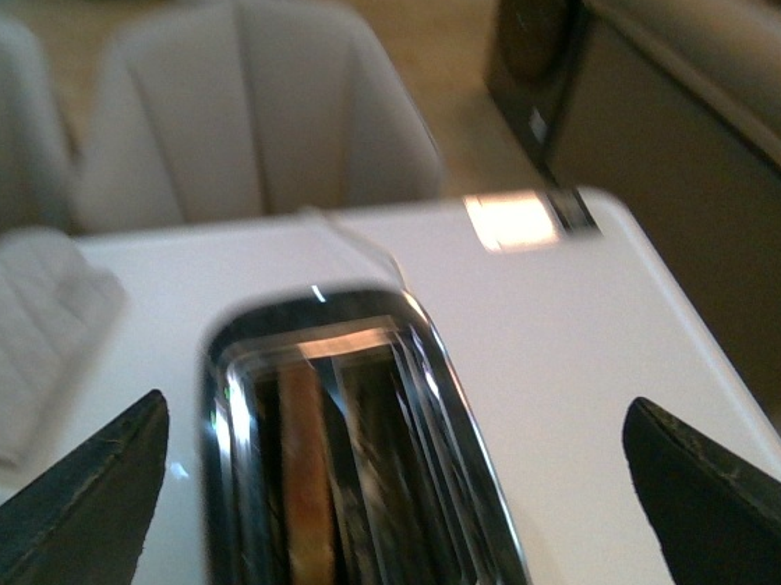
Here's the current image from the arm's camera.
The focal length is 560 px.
Prompt: From the fingertips, how far forward (along the gripper axis) is the bread near (306, 499)?
Response: 10.7 centimetres

Prompt: By how much, and which way, is the bread near (306, 499) off to the side of the gripper?
Response: Left by 3.0 centimetres

Prompt: To aim at the bread near (306, 499), must I shift up or down in what my camera sees?
Response: Down

